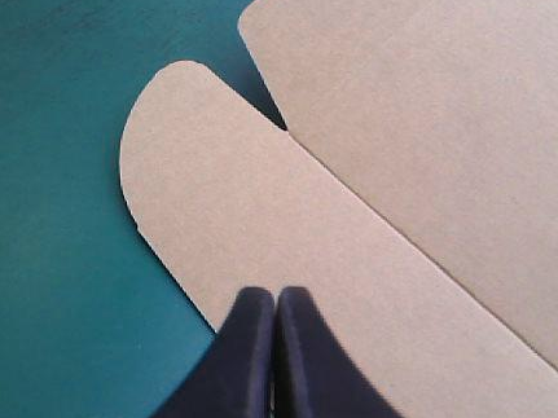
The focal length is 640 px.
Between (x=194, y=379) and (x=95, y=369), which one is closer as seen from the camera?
(x=194, y=379)

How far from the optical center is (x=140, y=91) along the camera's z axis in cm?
41.8

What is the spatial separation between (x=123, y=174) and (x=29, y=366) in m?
0.12

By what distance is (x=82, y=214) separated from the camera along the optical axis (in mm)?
347

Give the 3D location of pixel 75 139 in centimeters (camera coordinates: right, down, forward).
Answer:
(-12.4, -4.3, 38.6)

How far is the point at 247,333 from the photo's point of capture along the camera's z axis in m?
0.10

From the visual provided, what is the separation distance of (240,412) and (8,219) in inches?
11.76

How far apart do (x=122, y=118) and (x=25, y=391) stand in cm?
18.1

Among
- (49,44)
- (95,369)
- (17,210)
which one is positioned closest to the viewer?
(95,369)

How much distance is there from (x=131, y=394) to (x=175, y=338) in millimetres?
31

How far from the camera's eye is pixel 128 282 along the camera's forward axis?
12.57 inches

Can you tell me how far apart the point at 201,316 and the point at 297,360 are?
221 millimetres

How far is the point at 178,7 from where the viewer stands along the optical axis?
19.28 inches

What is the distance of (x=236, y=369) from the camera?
0.09 m

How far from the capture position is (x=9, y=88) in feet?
1.37

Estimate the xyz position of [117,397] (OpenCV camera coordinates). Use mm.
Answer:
(-69, 81, 281)

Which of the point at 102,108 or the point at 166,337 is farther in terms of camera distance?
the point at 102,108

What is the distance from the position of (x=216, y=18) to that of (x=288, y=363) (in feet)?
1.39

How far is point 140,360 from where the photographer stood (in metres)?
0.29

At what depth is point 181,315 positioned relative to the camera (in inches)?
12.15

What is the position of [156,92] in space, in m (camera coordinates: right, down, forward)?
(-0.078, -0.073, 0.398)

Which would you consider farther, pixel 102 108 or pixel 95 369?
pixel 102 108

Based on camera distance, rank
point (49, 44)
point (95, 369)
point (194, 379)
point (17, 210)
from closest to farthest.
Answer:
point (194, 379), point (95, 369), point (17, 210), point (49, 44)
